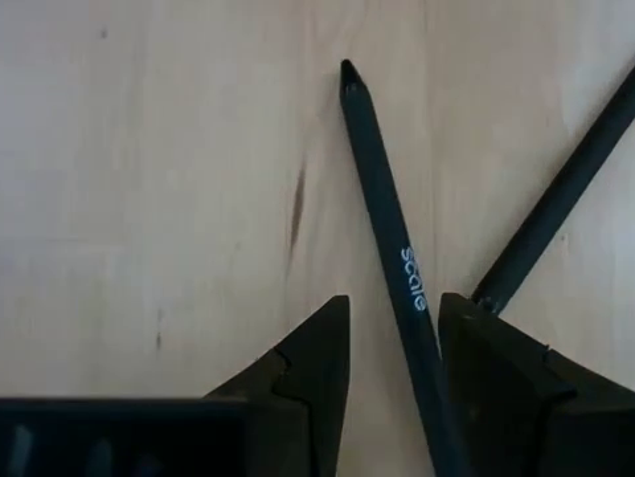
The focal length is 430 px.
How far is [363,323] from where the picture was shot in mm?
128

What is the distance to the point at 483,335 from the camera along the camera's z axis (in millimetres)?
78

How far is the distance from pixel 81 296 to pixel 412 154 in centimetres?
10.8

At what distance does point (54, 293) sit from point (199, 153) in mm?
56

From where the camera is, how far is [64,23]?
138 mm

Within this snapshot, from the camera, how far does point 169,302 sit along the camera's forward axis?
125 millimetres

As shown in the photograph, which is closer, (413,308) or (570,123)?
(413,308)

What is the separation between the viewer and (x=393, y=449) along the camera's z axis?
0.400ft

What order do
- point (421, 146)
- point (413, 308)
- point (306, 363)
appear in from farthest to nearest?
1. point (421, 146)
2. point (413, 308)
3. point (306, 363)

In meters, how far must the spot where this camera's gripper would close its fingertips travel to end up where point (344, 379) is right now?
0.024

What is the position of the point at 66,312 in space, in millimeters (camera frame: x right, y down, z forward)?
(-69, 20, 122)

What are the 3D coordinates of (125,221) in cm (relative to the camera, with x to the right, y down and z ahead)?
(-5.6, -0.5, 12.8)

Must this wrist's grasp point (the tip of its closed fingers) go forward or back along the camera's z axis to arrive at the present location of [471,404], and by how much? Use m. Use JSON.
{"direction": "back", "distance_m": 0.036}

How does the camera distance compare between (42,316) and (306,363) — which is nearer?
(306,363)

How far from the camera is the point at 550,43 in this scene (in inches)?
6.10

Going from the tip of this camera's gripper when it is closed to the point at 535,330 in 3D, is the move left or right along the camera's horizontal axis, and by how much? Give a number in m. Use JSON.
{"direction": "right", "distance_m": 0.053}

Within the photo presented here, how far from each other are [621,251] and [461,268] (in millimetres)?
60

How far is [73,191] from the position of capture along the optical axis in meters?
0.128

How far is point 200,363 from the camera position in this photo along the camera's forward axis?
0.122 m

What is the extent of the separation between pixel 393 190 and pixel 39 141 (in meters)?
0.106

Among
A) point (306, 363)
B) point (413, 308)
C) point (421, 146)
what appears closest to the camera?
point (306, 363)

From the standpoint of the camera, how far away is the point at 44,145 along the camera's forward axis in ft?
0.428

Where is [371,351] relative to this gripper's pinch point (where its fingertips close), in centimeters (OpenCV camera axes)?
(-0.2, 1.4, 1.8)

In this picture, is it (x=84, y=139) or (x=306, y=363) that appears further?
(x=84, y=139)

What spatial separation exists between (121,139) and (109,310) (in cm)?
5.1

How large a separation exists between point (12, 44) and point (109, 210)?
60 millimetres

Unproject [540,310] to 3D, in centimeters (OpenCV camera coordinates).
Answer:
(7.3, 2.3, 13.4)
